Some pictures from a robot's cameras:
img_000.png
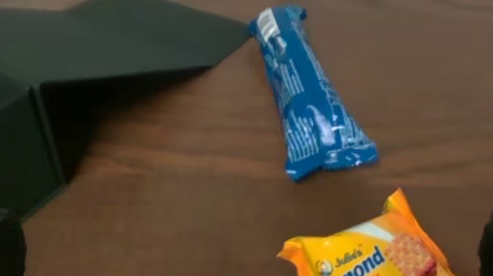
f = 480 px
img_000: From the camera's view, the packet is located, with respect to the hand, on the right.
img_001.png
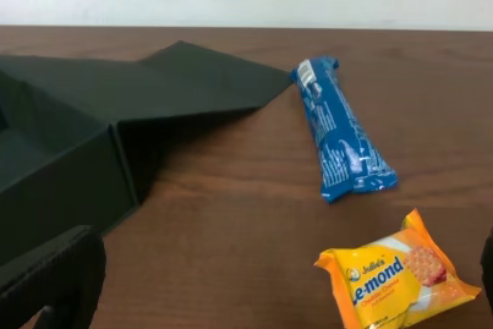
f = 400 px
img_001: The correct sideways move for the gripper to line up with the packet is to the right.
